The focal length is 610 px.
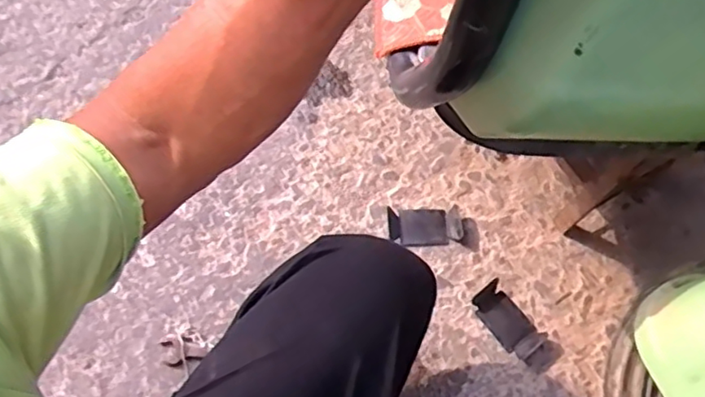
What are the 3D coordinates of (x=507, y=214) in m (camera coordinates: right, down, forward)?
(0.250, 0.026, 0.978)

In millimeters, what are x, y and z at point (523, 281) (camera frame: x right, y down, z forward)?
(263, 127, 935)

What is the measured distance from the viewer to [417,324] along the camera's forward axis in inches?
24.97

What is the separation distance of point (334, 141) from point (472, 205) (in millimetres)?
249

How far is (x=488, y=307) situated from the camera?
0.913m

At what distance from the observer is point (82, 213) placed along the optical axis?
31.0 cm

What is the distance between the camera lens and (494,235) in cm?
96.6

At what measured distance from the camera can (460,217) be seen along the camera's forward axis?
0.969 m

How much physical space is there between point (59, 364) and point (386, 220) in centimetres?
52.4

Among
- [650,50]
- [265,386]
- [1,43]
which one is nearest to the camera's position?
[650,50]

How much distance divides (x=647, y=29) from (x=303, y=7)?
19.8 centimetres

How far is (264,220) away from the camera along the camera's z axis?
952mm

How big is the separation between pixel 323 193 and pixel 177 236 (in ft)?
0.772

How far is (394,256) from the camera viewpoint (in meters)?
0.643

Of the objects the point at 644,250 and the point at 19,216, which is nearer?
the point at 19,216

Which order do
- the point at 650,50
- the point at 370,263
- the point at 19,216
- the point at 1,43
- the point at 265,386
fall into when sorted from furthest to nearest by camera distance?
the point at 1,43 → the point at 370,263 → the point at 265,386 → the point at 650,50 → the point at 19,216

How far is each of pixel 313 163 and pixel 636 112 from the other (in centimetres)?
63.3

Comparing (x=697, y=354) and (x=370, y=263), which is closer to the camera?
(x=697, y=354)

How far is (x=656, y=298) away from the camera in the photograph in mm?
509

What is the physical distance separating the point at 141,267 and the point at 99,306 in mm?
79

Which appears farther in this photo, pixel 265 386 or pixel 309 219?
pixel 309 219

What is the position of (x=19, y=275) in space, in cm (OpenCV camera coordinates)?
(-15.7, 3.6, 28.6)

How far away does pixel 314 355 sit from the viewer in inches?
22.77
